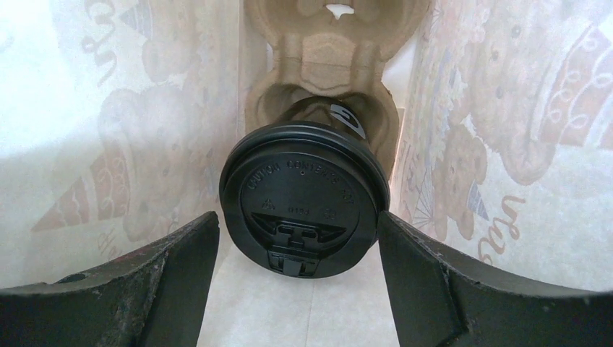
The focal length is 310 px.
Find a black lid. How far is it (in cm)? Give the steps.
Pixel: (305, 189)
Edges: (223, 168), (375, 227)
Apparent size = √((375 − 223)² + (227 − 168)²) = 163 px
True size ≈ 7.2 cm
Depth = focal length × true size ÷ apparent size = 310 × 7.2 ÷ 163 = 13.7 cm
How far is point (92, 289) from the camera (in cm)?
6.2
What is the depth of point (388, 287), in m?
0.130
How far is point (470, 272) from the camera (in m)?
0.081
